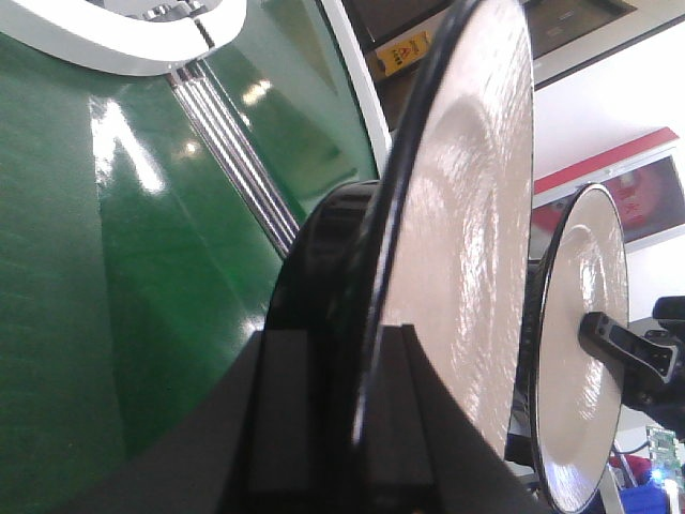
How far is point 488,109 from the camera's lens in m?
0.195

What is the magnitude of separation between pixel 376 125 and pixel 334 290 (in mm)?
1088

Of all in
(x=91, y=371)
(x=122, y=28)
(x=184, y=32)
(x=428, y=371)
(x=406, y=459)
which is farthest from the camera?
(x=184, y=32)

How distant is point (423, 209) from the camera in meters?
0.176

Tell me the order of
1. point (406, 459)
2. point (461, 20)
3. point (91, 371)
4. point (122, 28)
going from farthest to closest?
point (122, 28), point (91, 371), point (461, 20), point (406, 459)

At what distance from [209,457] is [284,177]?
0.653 meters

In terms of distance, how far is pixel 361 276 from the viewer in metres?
0.093

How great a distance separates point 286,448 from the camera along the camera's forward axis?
0.082 m

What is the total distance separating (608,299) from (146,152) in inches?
16.89

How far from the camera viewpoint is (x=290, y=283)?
0.132 metres

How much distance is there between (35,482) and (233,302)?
9.54 inches

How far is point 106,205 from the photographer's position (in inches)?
16.39

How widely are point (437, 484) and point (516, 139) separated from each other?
18.6 centimetres

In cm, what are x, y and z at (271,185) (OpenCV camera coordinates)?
(-7.5, -6.1, 66.5)

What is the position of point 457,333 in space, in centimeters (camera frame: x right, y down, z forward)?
(5.4, 4.2, 22.3)

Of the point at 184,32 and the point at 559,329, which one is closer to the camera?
the point at 559,329

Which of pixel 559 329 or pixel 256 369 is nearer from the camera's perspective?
pixel 256 369

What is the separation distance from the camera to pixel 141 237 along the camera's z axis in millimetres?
438

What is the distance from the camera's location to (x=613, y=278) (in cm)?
45.9

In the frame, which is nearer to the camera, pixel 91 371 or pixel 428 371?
pixel 428 371

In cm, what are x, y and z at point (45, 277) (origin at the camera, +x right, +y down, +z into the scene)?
(-18.8, 2.9, 35.0)

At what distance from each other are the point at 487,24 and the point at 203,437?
12.3 centimetres

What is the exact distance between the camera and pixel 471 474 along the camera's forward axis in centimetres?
7.4
